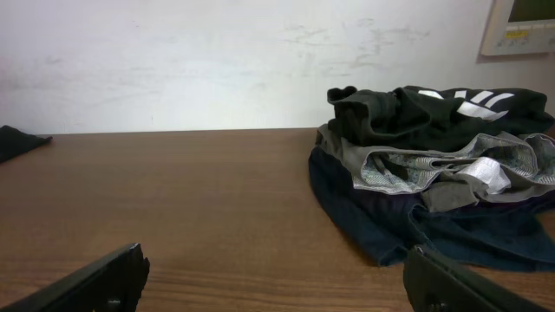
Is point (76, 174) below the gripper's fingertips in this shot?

no

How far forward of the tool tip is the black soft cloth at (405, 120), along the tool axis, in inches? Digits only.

8.5

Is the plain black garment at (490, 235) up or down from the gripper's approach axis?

down

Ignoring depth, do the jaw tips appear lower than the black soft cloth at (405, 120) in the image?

yes

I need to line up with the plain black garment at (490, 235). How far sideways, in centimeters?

right by 22.8

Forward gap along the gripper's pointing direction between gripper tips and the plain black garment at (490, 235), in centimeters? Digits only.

16.4

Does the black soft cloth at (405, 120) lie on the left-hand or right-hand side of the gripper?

right

